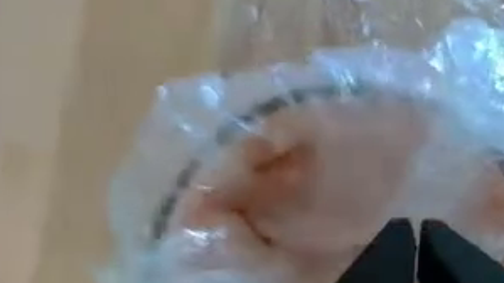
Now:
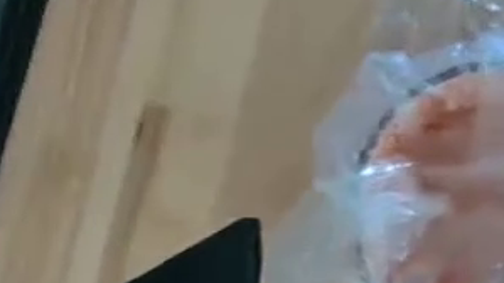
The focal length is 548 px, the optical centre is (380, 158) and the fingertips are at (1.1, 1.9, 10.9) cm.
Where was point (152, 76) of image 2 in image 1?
out of view
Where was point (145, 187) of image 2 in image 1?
out of view
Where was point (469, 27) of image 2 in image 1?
[333, 21]
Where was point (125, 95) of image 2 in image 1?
out of view
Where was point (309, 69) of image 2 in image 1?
[141, 80]
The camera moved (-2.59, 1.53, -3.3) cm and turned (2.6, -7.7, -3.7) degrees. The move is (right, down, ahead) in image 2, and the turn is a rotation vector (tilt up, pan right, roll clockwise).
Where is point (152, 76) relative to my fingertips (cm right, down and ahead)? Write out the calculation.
Same point in image 1: out of view, so can't triangulate
Estimated depth ≈ 24.5 cm
Right of the camera = (x - centre x) × depth / focal length = (152 - 380) × 24.5 / 548 = -10.2 cm
Down from the camera = (y - centre y) × depth / focal length = (76 - 158) × 24.5 / 548 = -3.7 cm
From the fingertips = (right, down, depth) - fingertips = (-10.2, -3.7, 24.5) - (1.1, 1.9, 10.9) = (-11.3, -5.6, 13.6) cm
If I closed now, would that point be between the fingertips? no
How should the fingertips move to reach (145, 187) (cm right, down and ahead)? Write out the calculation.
Same point in image 1: out of view, so can't triangulate
Estimated depth ≈ 24.3 cm
Right of the camera = (x - centre x) × depth / focal length = (145 - 380) × 24.3 / 548 = -10.4 cm
Down from the camera = (y - centre y) × depth / focal length = (187 - 158) × 24.3 / 548 = 1.3 cm
From the fingertips = (right, down, depth) - fingertips = (-10.4, 1.3, 24.3) - (1.1, 1.9, 10.9) = (-11.5, -0.6, 13.4) cm
If I closed now, would that point be between the fingertips? no
